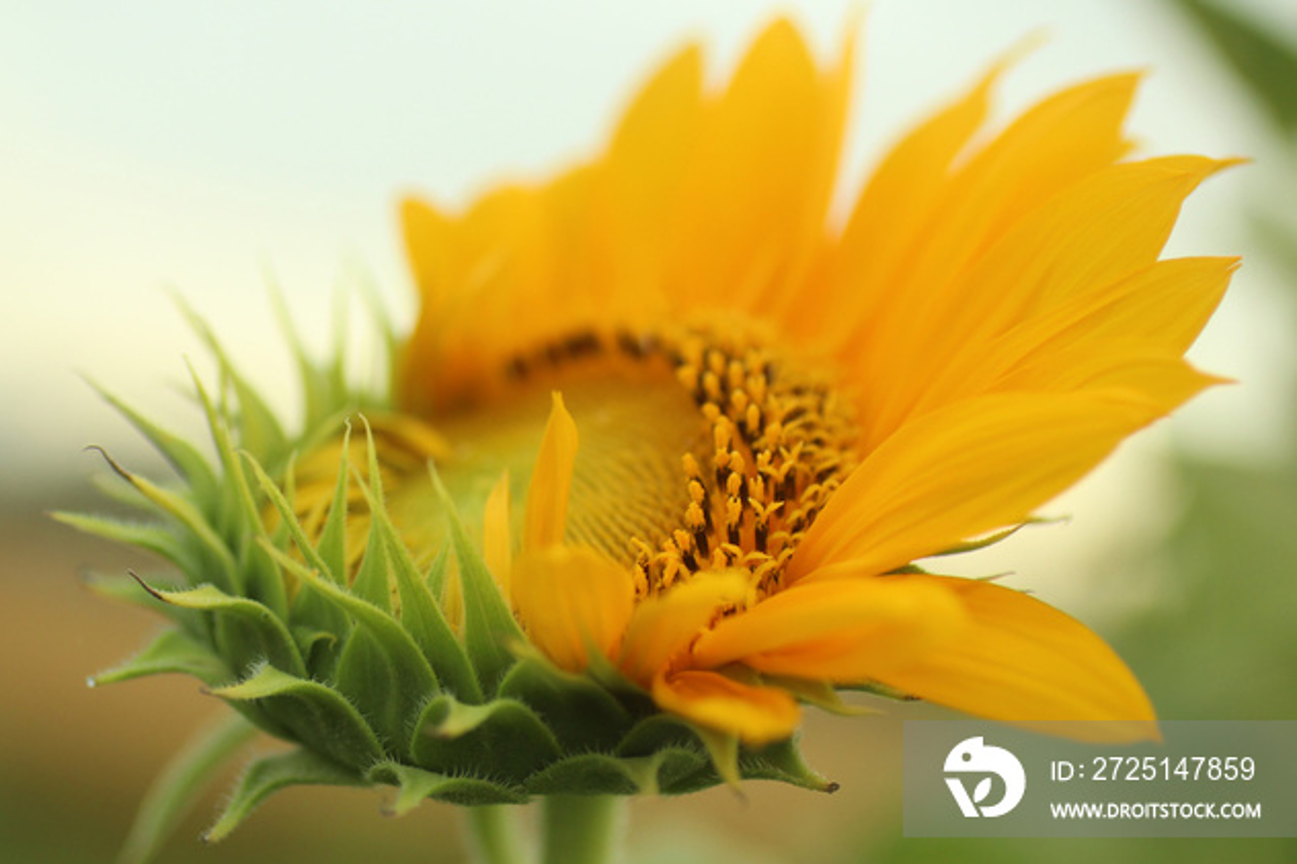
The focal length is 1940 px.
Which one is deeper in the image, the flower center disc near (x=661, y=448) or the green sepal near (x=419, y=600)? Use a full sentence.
Comparing the flower center disc near (x=661, y=448) and the green sepal near (x=419, y=600), the more distant object is the flower center disc.
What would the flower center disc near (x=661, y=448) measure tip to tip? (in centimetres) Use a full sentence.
The longest measurement of the flower center disc near (x=661, y=448) is around 6.2 cm.
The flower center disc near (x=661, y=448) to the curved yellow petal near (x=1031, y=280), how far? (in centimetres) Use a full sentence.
Between the flower center disc near (x=661, y=448) and the curved yellow petal near (x=1031, y=280), the distance is 6.0 cm.
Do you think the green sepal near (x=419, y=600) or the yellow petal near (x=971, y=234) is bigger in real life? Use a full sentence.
Comparing the real dimensions of the green sepal near (x=419, y=600) and the yellow petal near (x=971, y=234), the bigger is the yellow petal.
